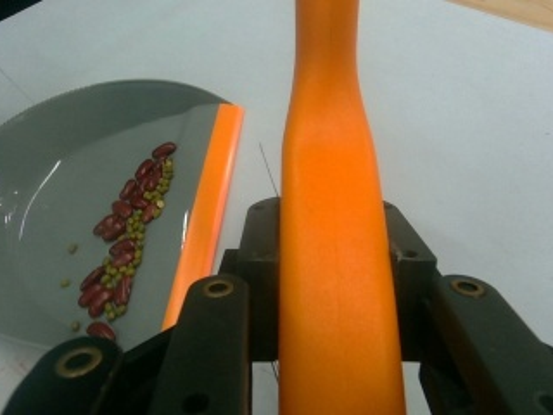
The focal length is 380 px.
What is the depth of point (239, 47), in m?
0.311
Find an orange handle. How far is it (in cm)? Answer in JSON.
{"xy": [339, 332], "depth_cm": 7.0}
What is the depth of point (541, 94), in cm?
24.4
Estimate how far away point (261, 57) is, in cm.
30.0
